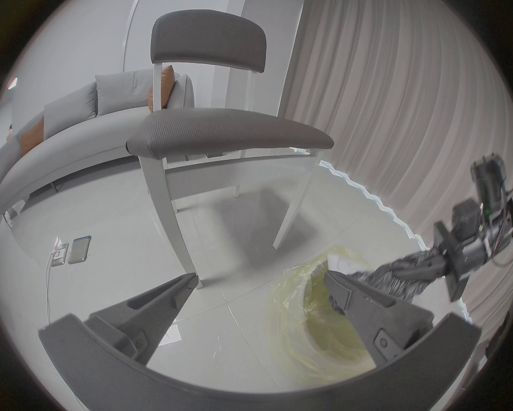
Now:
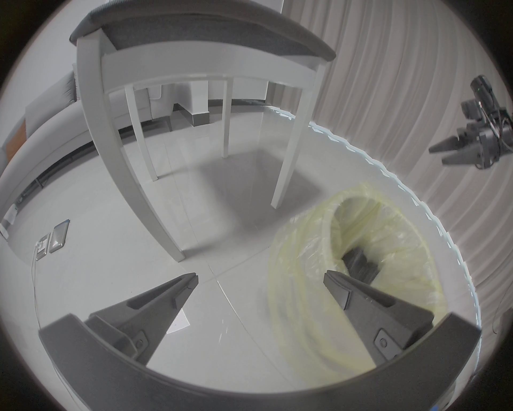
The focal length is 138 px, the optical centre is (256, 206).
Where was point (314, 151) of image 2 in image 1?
[316, 189]
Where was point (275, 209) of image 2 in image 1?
[276, 249]
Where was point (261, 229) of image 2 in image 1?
[264, 266]
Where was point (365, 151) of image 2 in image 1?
[364, 186]
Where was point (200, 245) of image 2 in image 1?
[215, 276]
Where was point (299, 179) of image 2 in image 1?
[300, 221]
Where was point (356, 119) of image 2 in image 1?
[357, 155]
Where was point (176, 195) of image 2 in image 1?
[194, 230]
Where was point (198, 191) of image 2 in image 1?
[213, 228]
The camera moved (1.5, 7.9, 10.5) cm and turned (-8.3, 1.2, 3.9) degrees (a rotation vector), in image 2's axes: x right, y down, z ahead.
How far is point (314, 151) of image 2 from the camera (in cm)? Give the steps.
Same point in image 1: (316, 189)
Lens distortion: too large to triangulate
Depth ≈ 87.3 cm
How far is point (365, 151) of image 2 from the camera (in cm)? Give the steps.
Same point in image 1: (364, 186)
Lens distortion: too large to triangulate
Depth ≈ 106.3 cm
